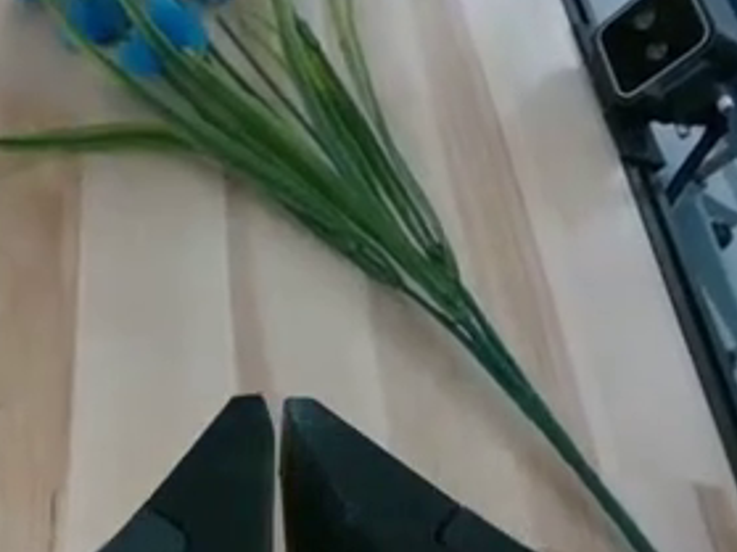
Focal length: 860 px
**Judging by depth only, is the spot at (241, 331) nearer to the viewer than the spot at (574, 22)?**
Yes.

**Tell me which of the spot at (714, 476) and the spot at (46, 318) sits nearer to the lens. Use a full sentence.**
Between the spot at (714, 476) and the spot at (46, 318), the lens is nearest to the spot at (46, 318).

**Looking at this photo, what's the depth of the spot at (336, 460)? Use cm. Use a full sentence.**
From where the picture was taken, the spot at (336, 460) is about 8.6cm away.

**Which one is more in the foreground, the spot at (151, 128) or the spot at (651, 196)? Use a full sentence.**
Looking at the spot at (151, 128) and the spot at (651, 196), the camera sits closer to the spot at (151, 128).

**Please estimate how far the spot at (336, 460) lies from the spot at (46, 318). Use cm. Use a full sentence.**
The vector from the spot at (336, 460) to the spot at (46, 318) has a length of 13.3cm.

